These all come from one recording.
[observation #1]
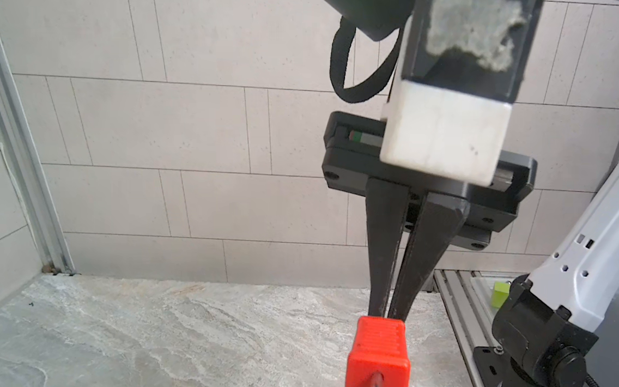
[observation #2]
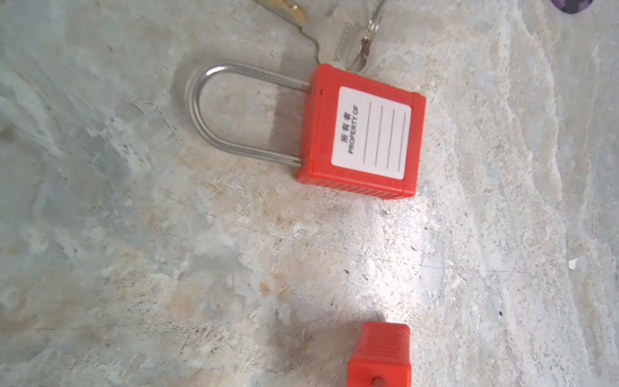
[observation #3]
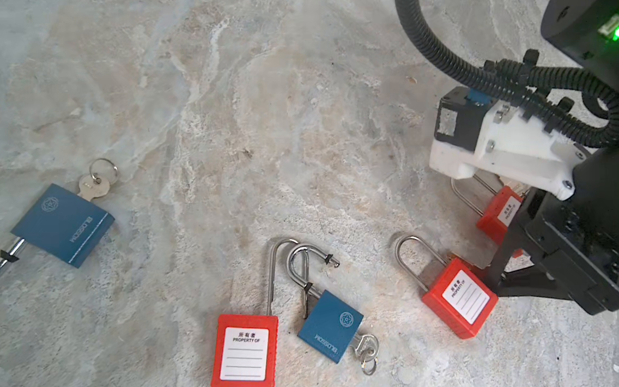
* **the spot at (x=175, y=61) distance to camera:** 34.7 centimetres.
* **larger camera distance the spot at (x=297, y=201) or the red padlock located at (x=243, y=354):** The spot at (x=297, y=201).
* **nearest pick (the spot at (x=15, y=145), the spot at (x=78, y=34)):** The spot at (x=15, y=145).
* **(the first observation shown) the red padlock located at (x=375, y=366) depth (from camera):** 11.3 centimetres.
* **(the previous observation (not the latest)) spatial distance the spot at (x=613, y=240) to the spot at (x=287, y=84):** 20.9 centimetres.
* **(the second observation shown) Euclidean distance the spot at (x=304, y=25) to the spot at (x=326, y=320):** 11.3 centimetres.
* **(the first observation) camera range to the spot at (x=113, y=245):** 74.8 centimetres.
